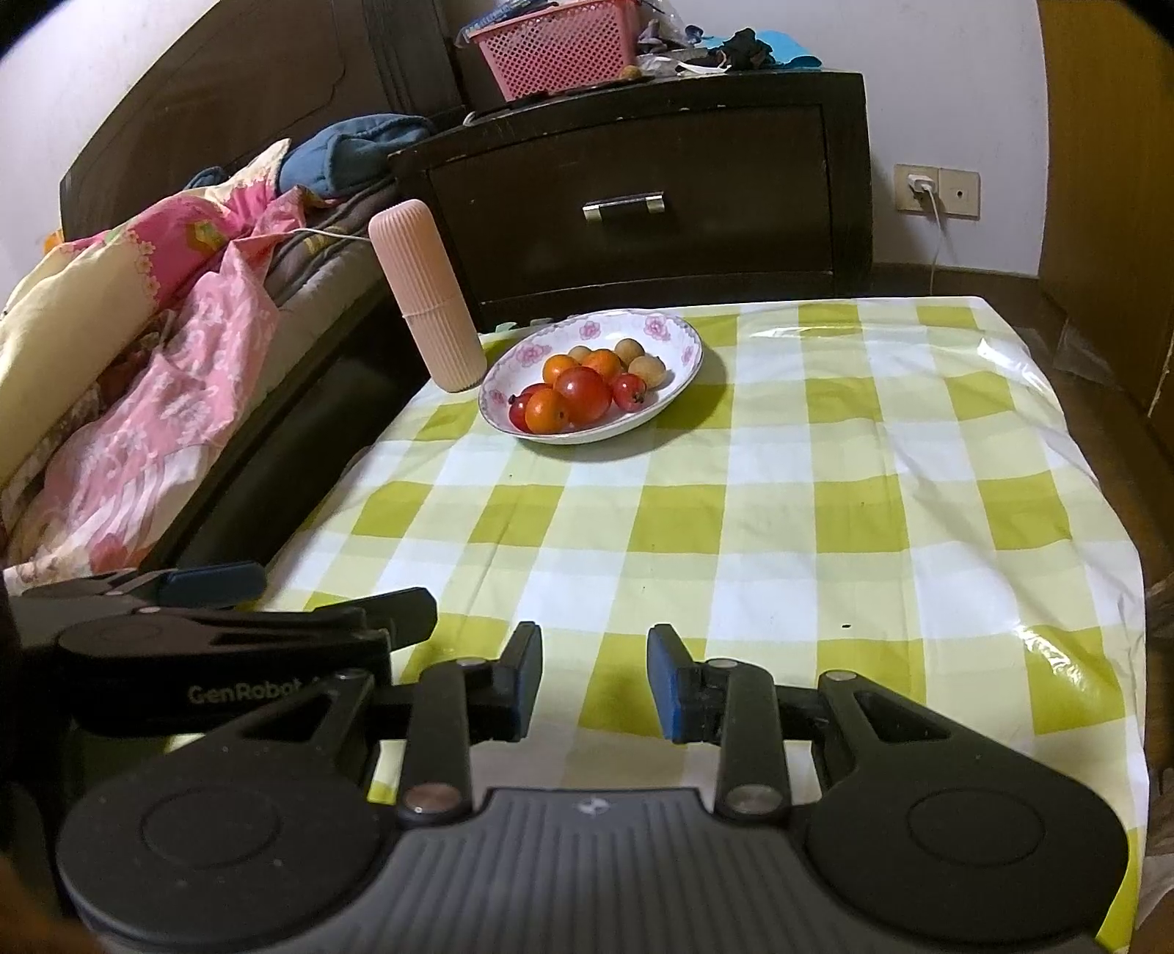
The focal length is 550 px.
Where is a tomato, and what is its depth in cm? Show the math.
Pixel: (585, 392)
Edge pixels: (565, 404), (606, 384)
Span in pixels = sqrt((606 - 565)^2 + (404 - 384)^2) = 46 px
Actual span ≈ 3.4 cm
Distance from the camera = focal length * actual span / span in pixels = 550 * 3.4 / 46 = 40.7 cm
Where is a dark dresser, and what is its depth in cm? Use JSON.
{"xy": [727, 187], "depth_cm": 50.0}
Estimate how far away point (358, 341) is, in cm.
56.3
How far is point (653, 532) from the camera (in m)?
0.34
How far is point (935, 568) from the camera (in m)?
0.26
